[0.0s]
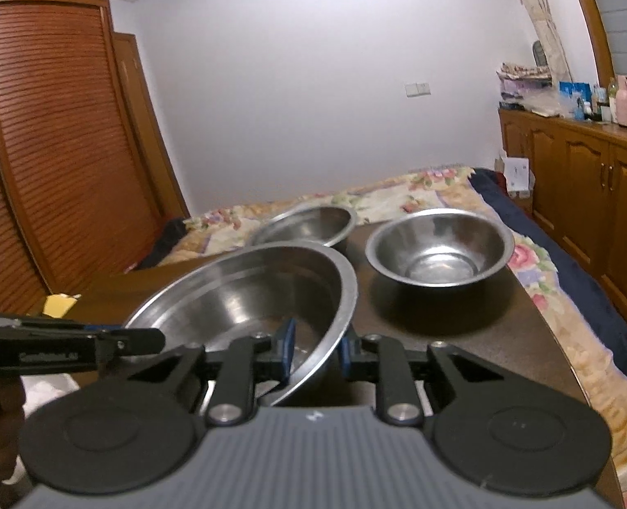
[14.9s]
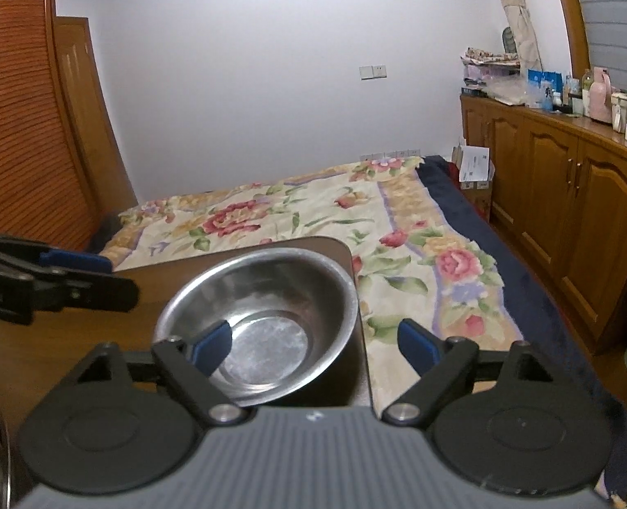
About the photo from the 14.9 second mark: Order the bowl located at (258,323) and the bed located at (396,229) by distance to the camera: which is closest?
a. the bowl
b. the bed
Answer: a
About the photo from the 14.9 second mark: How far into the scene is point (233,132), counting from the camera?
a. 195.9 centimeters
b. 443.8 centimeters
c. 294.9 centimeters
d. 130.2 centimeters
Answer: a
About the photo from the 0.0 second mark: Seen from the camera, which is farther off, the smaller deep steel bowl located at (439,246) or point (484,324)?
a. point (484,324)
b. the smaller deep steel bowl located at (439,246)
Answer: b
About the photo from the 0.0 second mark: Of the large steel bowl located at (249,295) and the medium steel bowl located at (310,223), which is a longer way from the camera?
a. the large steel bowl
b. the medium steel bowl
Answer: b
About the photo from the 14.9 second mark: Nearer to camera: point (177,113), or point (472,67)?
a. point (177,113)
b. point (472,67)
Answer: b
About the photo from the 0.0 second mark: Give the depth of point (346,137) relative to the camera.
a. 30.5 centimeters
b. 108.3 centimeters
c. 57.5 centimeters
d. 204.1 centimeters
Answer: d
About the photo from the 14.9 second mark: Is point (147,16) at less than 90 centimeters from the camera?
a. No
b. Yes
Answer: a
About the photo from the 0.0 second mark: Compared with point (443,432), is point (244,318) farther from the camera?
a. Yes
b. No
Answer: a
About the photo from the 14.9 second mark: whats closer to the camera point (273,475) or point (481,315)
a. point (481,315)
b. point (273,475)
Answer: b
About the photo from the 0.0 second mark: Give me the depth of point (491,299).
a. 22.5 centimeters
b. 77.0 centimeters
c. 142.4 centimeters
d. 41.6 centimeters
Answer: a
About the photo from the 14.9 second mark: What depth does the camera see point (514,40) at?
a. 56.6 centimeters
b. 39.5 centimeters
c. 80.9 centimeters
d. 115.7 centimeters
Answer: d
